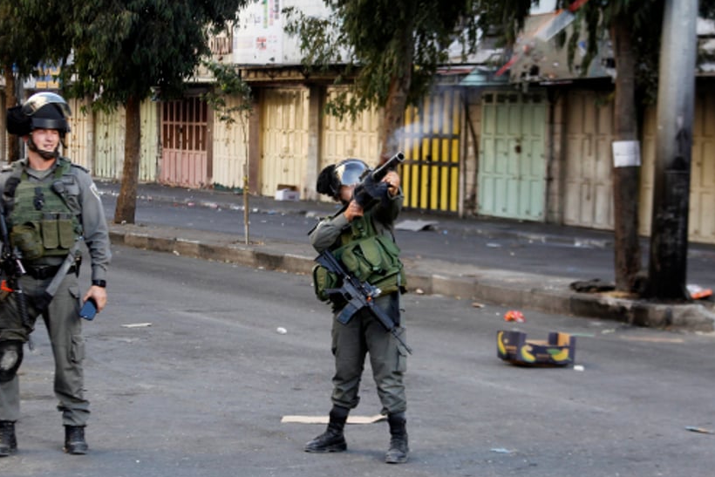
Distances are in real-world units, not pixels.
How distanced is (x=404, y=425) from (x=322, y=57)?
15.5 metres

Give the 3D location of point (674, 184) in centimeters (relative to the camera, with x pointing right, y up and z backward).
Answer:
(308, 52, -1320)

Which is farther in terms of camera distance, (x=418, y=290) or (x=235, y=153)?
(x=235, y=153)

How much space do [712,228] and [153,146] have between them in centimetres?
2309

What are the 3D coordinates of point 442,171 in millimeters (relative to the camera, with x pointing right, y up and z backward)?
(1884, 1487, -30053)

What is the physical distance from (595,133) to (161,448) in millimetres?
19743

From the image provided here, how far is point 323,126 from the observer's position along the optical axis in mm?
34637

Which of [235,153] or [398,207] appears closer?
[398,207]

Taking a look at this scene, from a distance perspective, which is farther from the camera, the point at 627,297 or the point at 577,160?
the point at 577,160

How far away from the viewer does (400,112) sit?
1992cm

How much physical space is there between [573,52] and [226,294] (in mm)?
4702

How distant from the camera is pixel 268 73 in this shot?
114ft

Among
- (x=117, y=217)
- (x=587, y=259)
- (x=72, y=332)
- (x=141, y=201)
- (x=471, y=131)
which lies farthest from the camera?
(x=141, y=201)

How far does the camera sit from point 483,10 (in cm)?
1714

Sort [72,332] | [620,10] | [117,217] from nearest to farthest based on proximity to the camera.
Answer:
1. [72,332]
2. [620,10]
3. [117,217]

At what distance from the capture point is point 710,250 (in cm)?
2147

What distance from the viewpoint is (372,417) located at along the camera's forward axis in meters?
8.33

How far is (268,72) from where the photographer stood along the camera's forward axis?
34.6m

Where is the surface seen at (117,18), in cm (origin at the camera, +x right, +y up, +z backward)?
(-385, 352, -2174)

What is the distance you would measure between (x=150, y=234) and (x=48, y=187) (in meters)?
14.9

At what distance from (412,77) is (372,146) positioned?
11.6 m

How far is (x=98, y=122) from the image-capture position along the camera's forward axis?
46.0 m

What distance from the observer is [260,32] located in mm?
34051
